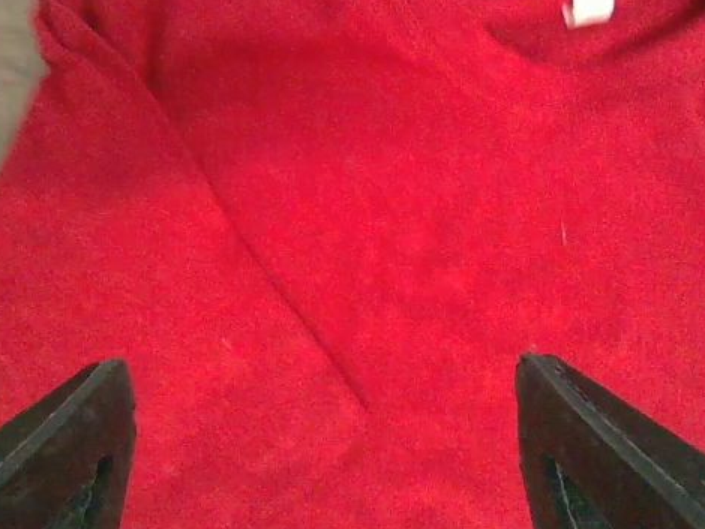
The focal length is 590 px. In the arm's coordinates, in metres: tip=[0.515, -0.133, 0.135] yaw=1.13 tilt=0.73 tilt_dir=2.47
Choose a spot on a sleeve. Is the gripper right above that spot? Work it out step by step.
Sleeve: pixel (96, 252)
Where the gripper would land: (258, 366)
Gap right in the image ≈ -0.057 m
Gap up in the image ≈ 0.038 m
Image right, in the arm's axes = (cos(yaw), sin(yaw)) = (cos(1.13), sin(1.13)) = (0.427, 0.904)
Image up, in the arm's axes = (-sin(yaw), cos(yaw)) = (-0.904, 0.427)
Move = gap right * image right + gap up * image up = -0.057 * (0.427, 0.904) + 0.038 * (-0.904, 0.427) = (-0.059, -0.035) m
New position = tip + move = (0.515, -0.133) + (-0.059, -0.035) = (0.456, -0.168) m
Length of the move = sqrt((-0.059)^2 + (-0.035)^2) = 0.069 m
Lined up (within 0.02 m)? 0.069 >= 0.02, so no
